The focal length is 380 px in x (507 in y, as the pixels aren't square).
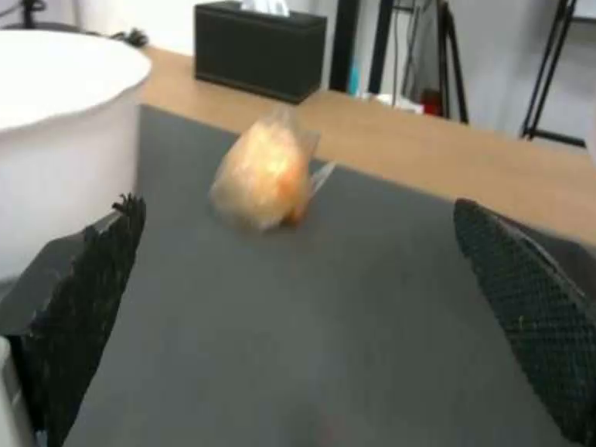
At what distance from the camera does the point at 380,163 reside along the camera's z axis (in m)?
0.485

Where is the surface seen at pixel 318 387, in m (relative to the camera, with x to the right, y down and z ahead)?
(0.012, 0.075, 0.235)

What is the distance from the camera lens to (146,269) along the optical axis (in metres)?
0.290

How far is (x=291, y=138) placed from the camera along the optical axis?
0.330 meters

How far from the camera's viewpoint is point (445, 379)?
0.252 metres

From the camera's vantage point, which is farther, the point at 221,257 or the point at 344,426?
the point at 221,257

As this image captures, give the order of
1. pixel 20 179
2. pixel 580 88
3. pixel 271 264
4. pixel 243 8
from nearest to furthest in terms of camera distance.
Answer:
pixel 20 179, pixel 271 264, pixel 243 8, pixel 580 88

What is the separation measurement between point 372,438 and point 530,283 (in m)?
0.147

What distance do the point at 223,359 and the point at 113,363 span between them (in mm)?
68

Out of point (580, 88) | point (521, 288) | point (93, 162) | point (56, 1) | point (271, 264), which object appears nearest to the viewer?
point (521, 288)

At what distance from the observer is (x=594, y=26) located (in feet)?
7.827

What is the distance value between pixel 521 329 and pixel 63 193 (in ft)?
0.839

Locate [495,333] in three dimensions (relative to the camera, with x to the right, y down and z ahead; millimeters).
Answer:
(143, 60, 285)

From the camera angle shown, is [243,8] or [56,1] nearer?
[243,8]

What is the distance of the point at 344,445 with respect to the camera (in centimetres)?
21.1

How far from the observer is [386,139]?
0.547 m

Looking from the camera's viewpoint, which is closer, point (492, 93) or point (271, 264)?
point (271, 264)

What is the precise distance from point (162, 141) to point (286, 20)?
0.839ft

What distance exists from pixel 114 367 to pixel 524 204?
1.427 ft

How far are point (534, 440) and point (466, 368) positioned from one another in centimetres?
4.6

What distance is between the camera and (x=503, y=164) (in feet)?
1.717

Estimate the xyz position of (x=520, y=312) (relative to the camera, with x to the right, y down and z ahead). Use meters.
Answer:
(0.055, 0.016, 0.098)

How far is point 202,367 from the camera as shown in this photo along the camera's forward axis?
0.767ft
